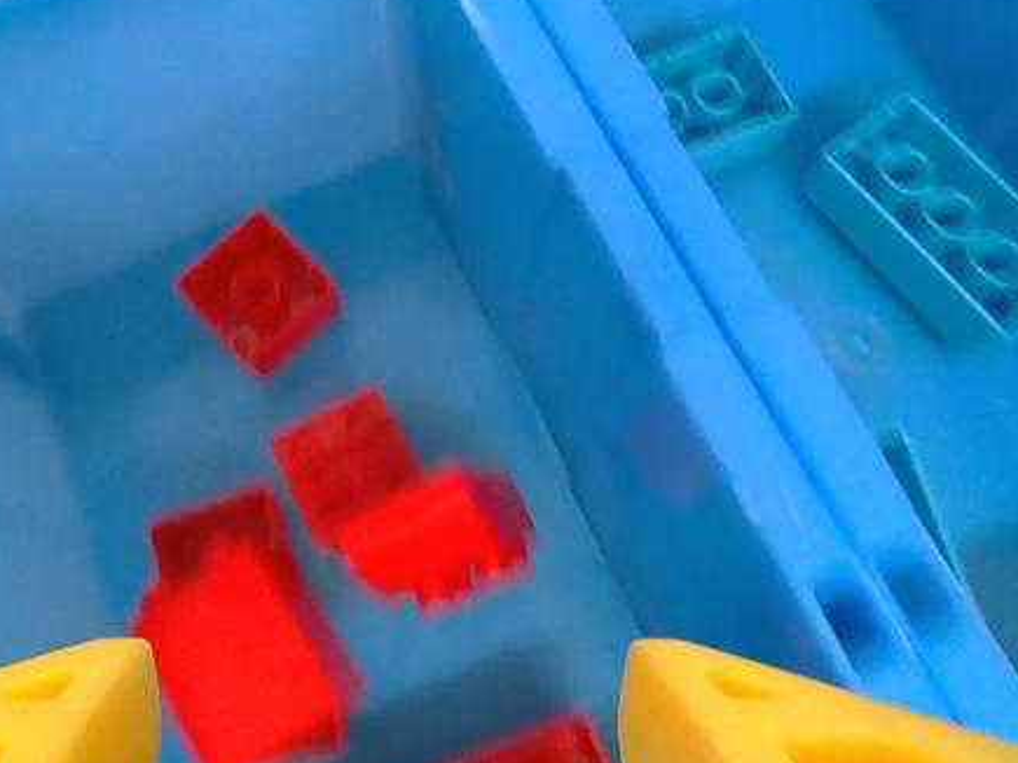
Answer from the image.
Input: Relative to the blue bricks at (948, 223), is the camera's pointing error a rightward one?
Output: no
Input: Which way, left or right, would the blue bricks at (948, 223) travel in the picture if someone kicked it straight at the red bricks at (258, 289)?
Output: left
Input: Suppose the image is cut down the middle and the two halves trade places. Would the red bricks at (258, 289) then sit in the right-hand half?
Output: yes
